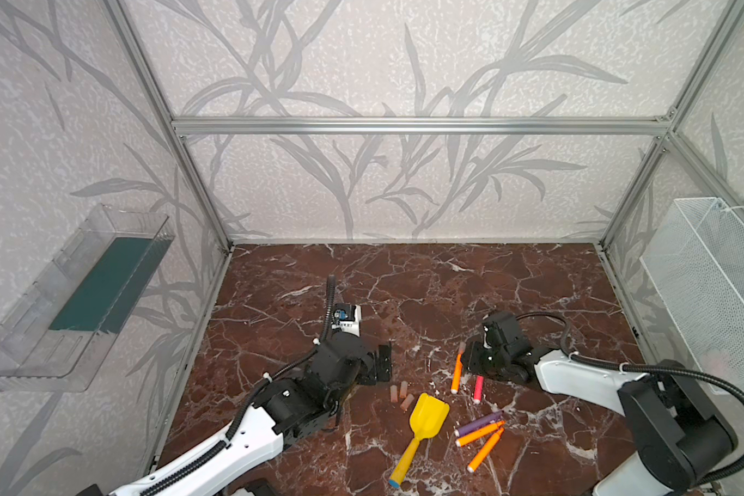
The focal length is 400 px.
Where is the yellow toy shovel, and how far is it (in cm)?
(428, 417), 88.2 cm
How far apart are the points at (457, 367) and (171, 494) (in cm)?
64.9
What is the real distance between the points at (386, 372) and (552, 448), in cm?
42.6
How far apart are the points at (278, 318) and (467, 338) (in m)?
0.500
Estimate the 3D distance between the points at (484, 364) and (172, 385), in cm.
76.2
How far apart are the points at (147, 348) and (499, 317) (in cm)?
78.1
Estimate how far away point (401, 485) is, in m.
0.795
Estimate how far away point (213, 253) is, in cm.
122.9
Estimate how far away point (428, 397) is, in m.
0.904
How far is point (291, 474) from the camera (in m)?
0.817
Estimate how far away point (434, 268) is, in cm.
117.7
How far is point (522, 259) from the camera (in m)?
1.201
